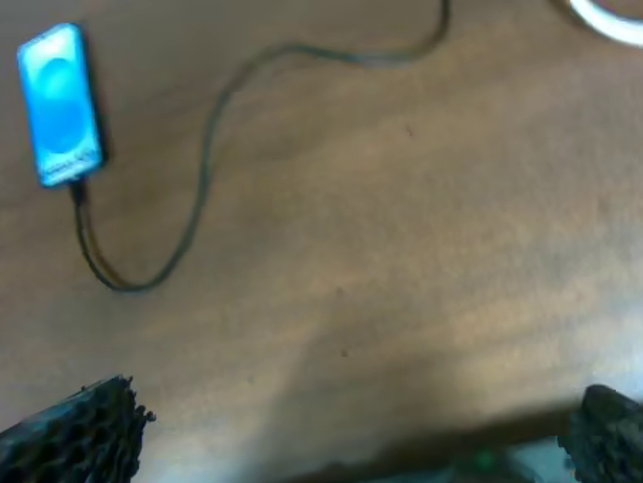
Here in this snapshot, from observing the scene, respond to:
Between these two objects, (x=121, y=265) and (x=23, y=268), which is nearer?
(x=121, y=265)

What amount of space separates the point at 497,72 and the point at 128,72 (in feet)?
1.146

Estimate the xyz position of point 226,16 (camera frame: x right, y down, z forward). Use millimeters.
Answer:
(-87, -211, 439)

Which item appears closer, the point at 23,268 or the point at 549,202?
the point at 549,202

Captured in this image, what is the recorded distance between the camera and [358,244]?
372 millimetres

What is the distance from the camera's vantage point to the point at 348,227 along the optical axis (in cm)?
37.6

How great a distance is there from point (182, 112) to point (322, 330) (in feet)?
0.790

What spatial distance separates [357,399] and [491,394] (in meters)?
0.100

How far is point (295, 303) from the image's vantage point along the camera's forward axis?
0.383m

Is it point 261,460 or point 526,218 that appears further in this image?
point 261,460

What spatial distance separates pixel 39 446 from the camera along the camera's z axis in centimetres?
7.2

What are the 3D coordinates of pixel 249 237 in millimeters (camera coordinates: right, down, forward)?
(-60, -4, 404)

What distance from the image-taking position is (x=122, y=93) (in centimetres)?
46.8

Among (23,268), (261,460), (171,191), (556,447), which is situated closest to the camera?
(556,447)

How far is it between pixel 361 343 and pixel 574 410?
158 millimetres

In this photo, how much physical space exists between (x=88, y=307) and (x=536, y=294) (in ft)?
1.286

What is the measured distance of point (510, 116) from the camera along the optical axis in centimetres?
34.4

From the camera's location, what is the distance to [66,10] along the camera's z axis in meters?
0.507

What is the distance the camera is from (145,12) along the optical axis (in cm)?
47.1

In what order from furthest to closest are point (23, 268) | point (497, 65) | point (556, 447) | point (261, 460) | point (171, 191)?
point (23, 268)
point (171, 191)
point (261, 460)
point (497, 65)
point (556, 447)

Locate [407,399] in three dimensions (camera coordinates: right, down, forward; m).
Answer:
(0.065, 0.118, 0.346)

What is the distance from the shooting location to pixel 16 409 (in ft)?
1.513

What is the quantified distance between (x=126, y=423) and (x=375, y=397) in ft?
0.929
